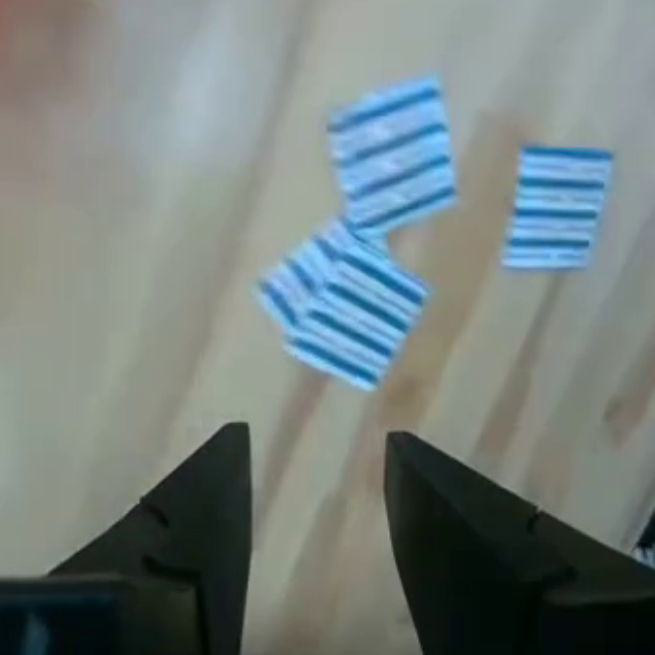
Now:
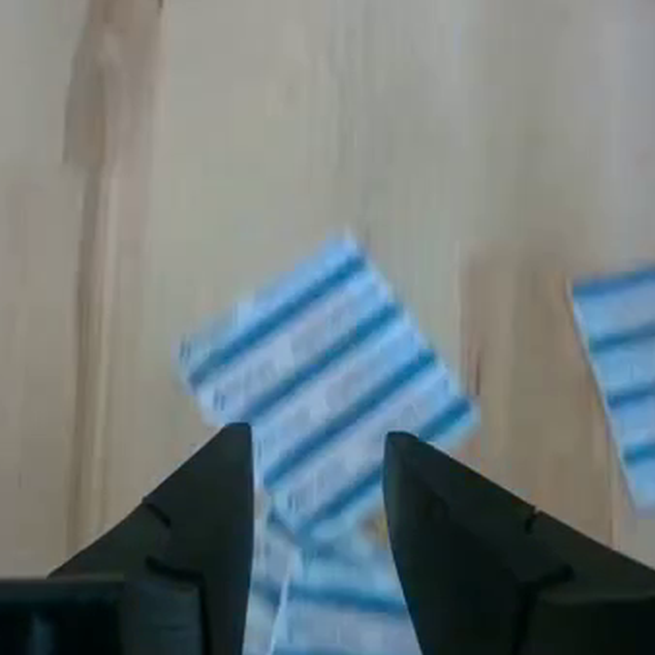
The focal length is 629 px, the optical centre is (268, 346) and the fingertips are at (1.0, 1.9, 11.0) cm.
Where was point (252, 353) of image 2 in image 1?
[365, 124]
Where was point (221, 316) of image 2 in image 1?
[356, 98]
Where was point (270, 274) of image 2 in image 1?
[389, 81]
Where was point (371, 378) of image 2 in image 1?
[415, 160]
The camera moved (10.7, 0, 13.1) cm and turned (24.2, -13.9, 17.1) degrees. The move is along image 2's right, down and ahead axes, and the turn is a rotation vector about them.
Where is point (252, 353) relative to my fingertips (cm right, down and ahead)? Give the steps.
In image 1: (365, 124)
Lens distortion: small
With the camera's turn undone = (365, 124) rotated by (-24.2, 13.9, -17.1) degrees = (487, 350)
Disparity in x = 487 − 252 = 235 px
Pixels from centre = 487 − 268 = 219 px
Depth = (focal length × move right − pixels from centre × move ahead) / disparity = (629 × 10.7 − 219 × 13.1) / 235 = (6730.3 − 2868.9) / 235 = 3861.4 / 235 = 16.4 cm
Right of the camera = (x − centre x) × depth / focal length = (252 − 268) × 16.4 / 629 = -0.4 cm
Down from the camera = (y − centre y) × depth / focal length = (353 − 346) × 16.4 / 629 = 0.2 cm
From the fingertips = (right, down, depth) − fingertips = (-0.4, 0.2, 16.4) − (1.0, 1.9, 11.0) = (-1.4, -1.7, 5.4) cm
Between the fingers? no
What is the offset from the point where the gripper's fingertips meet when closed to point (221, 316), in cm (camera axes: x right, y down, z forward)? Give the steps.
In image 1: (356, 98)
Lens distortion: small
With the camera's turn undone = (356, 98) rotated by (-24.2, 13.9, -17.1) degrees = (468, 331)
Disparity in x = 468 − 221 = 247 px
Pixels from centre = 468 − 268 = 200 px
Depth = (focal length × move right − pixels from centre × move ahead) / disparity = (629 × 10.7 − 200 × 13.1) / 247 = (6730.3 − 2620) / 247 = 4110.3 / 247 = 16.6 cm
Right of the camera = (x − centre x) × depth / focal length = (221 − 268) × 16.6 / 629 = -1.2 cm
Down from the camera = (y − centre y) × depth / focal length = (316 − 346) × 16.6 / 629 = -0.8 cm
From the fingertips = (right, down, depth) − fingertips = (-1.2, -0.8, 16.6) − (1.0, 1.9, 11.0) = (-2.2, -2.7, 5.6) cm
Between the fingers? no
